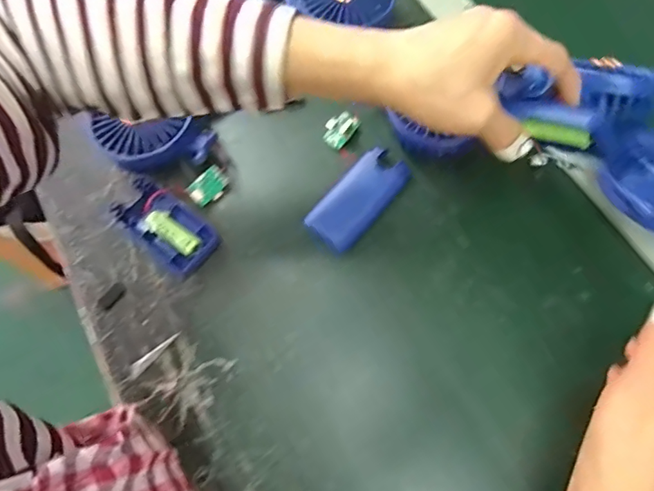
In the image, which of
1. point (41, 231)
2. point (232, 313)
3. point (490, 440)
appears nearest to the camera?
point (490, 440)

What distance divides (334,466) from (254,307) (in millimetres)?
129

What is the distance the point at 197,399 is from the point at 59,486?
0.557 feet

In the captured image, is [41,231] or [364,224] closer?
[364,224]

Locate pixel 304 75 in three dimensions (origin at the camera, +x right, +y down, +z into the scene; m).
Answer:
(-0.011, -0.091, 0.259)

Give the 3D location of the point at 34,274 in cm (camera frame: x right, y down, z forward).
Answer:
(-68.2, 6.5, 121.5)

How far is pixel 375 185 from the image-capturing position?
1.326ft

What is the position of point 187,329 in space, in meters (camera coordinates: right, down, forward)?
(-0.106, 0.064, 0.395)

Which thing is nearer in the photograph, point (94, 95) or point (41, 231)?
point (94, 95)

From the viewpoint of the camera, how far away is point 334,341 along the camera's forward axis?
15.04 inches

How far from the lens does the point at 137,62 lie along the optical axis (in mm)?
264

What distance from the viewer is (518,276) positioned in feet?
1.244

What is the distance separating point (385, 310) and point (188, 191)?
7.46 inches

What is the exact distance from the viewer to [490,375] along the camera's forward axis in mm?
359

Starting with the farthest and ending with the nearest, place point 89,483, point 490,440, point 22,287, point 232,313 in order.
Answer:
1. point 22,287
2. point 232,313
3. point 490,440
4. point 89,483

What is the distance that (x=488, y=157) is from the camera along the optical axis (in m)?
0.399

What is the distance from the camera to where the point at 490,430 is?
34.7 centimetres

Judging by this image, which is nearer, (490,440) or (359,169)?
(490,440)

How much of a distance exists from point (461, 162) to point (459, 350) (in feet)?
0.500

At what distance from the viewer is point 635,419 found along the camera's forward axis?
0.853 ft

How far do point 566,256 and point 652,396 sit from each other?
5.39 inches

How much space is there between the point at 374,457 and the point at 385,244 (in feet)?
0.514

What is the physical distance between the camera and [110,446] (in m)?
0.241
